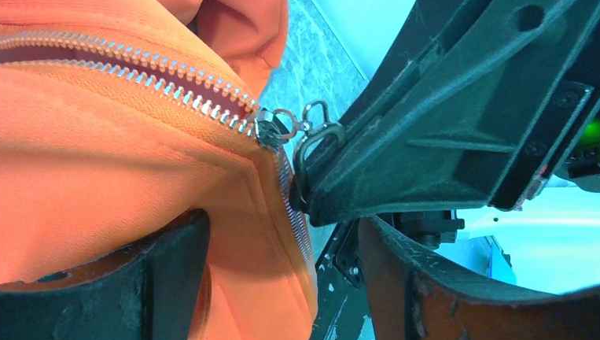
Nearer to camera: the surface at (92, 176), or the surface at (332, 95)?
[a] the surface at (92, 176)
[b] the surface at (332, 95)
Answer: a
Which is nearer in depth, the surface at (364, 291) or the surface at (111, 132)?
[a] the surface at (364, 291)
[b] the surface at (111, 132)
Answer: b
how far the surface at (92, 176) from the surface at (364, 291)
[a] 52 mm
[b] 465 mm
[c] 224 mm
[d] 108 mm
Answer: b
Which object lies further away from the lens, the surface at (438, 108) or the surface at (90, 279)?
[a] the surface at (438, 108)
[b] the surface at (90, 279)
Answer: a
From the camera, how far is the surface at (592, 145)?
[a] 196 mm
[b] 347 mm
Answer: a
